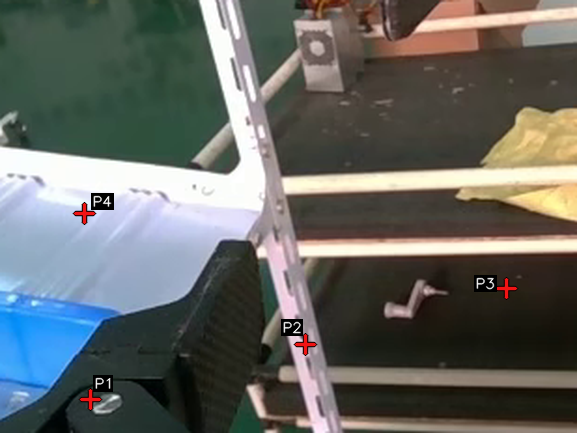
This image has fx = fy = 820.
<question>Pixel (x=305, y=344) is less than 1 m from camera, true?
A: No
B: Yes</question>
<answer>B</answer>
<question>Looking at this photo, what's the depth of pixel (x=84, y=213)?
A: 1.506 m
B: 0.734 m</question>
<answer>B</answer>
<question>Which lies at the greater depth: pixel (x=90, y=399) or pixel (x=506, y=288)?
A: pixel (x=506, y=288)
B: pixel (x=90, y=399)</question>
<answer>A</answer>
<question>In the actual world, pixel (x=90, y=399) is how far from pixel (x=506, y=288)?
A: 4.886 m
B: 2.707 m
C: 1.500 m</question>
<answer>C</answer>
